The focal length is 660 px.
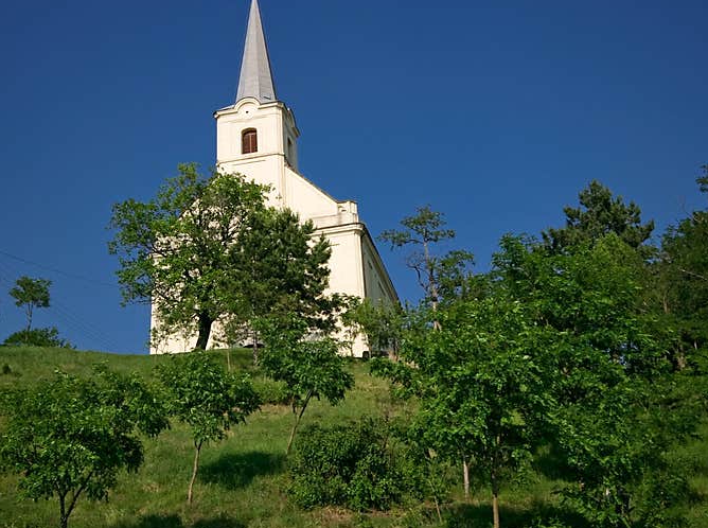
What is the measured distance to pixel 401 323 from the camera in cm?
2310

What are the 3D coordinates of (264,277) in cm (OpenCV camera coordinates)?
(-449, 66, 3276)

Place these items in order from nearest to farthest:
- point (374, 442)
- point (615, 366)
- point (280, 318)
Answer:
point (615, 366)
point (374, 442)
point (280, 318)

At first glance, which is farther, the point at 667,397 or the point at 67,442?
the point at 667,397

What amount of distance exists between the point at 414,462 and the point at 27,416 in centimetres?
773

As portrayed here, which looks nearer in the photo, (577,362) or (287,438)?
(577,362)

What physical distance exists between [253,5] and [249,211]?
99.0 ft

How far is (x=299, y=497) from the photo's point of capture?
15.7 meters

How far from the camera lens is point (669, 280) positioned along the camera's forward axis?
29.2 metres

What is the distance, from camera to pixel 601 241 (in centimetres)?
2871

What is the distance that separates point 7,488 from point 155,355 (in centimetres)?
2017

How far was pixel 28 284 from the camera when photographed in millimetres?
48784

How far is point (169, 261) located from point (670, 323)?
2349cm

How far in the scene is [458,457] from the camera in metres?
12.3

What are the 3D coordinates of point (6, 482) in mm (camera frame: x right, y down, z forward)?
(-9348, 5893, 17310)

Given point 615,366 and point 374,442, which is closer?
point 615,366

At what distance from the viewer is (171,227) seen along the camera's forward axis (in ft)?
113

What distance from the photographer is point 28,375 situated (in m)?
27.6

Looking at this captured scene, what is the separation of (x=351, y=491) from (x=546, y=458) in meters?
7.44

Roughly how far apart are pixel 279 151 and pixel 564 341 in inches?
1479

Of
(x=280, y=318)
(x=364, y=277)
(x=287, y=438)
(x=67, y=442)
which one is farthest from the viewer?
(x=364, y=277)

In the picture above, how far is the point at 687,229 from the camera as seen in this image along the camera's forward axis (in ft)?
89.6

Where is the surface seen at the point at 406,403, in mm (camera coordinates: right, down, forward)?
(1899, 5076, 23981)
